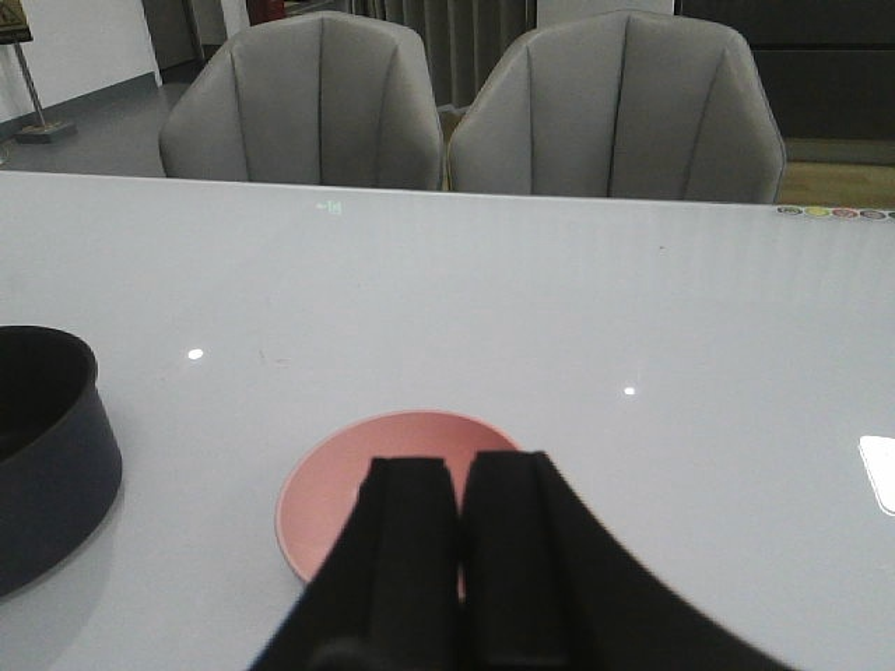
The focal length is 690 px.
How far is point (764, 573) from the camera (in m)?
0.38
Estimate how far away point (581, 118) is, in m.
1.08
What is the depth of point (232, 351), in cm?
58.6
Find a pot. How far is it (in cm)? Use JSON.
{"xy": [51, 462], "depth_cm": 37.2}
